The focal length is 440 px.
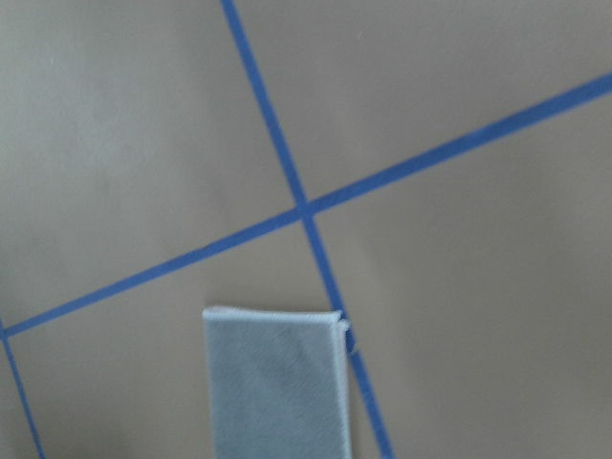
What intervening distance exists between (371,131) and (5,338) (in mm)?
461

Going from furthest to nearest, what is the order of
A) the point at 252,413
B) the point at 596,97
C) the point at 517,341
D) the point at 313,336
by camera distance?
the point at 252,413 > the point at 313,336 > the point at 517,341 > the point at 596,97

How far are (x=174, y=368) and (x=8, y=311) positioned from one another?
230 millimetres

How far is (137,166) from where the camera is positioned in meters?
0.38

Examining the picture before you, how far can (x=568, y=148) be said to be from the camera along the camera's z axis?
0.25 meters

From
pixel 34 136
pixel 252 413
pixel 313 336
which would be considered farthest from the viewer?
pixel 34 136

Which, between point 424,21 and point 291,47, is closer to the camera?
point 424,21

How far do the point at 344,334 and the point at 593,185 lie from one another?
182mm

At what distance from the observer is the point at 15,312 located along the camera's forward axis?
18.65 inches

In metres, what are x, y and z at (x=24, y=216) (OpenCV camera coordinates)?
(-0.289, -0.012, 0.451)

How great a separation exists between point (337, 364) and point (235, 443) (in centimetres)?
12.4

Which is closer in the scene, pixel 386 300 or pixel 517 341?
pixel 517 341

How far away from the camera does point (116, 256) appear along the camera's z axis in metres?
0.41

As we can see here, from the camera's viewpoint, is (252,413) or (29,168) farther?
(29,168)

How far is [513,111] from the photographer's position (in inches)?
10.26

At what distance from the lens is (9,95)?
0.44 m

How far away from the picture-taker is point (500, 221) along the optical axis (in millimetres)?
270

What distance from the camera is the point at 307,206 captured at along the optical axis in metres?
0.32

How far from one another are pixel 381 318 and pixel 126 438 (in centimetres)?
29.1

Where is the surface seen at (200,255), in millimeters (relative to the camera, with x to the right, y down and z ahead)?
(-87, 23, 364)

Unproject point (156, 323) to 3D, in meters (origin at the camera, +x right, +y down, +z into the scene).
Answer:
(-0.134, 0.085, 0.393)

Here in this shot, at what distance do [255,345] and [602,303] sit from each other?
0.24 meters

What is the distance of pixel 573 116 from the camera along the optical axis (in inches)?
9.78
